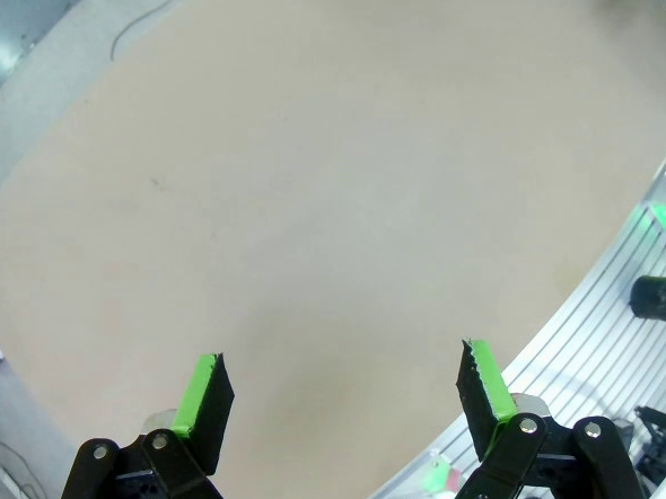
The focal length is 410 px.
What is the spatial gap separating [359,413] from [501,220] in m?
0.276

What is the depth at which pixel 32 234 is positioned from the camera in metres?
0.422

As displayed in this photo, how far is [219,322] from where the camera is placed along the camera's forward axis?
1.413 feet

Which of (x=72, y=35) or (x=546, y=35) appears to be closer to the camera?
(x=546, y=35)

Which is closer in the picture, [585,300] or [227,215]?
[227,215]

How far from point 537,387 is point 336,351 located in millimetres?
381

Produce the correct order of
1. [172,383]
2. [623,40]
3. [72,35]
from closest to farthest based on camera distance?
[172,383], [623,40], [72,35]

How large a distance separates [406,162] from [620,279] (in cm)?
47.7

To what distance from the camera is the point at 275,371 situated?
0.431 metres

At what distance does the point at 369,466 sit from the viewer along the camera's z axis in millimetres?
432

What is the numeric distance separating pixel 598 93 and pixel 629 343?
45.1 centimetres

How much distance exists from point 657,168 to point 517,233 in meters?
0.289

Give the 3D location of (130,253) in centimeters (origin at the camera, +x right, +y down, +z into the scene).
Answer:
(-23.1, 0.4, 42.9)

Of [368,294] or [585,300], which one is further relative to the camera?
[585,300]

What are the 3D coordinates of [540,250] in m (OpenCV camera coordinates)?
(0.251, 0.001, 0.453)

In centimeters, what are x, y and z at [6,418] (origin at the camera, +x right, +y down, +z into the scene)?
(-138.2, 70.9, 121.9)

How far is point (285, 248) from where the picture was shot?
0.437m

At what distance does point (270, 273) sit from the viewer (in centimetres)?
43.6

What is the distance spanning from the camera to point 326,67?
0.448 meters

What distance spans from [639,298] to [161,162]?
77.8 cm

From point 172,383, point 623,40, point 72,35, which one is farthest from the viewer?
point 72,35

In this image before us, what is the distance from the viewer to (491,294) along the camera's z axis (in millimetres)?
447

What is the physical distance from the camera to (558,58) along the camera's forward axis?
46.5cm
